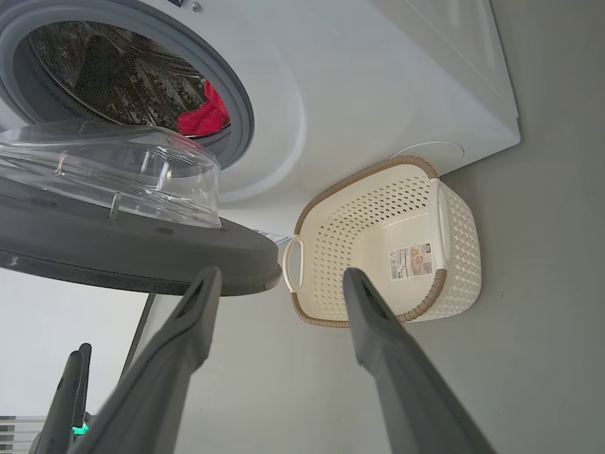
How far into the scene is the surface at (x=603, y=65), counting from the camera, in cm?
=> 41.8
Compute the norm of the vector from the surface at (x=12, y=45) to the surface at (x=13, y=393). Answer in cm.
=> 143.2
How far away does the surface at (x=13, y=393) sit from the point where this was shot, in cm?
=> 105.4
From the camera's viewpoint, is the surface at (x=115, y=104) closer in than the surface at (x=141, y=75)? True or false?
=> True
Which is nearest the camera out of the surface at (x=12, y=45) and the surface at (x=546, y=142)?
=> surface at (x=12, y=45)
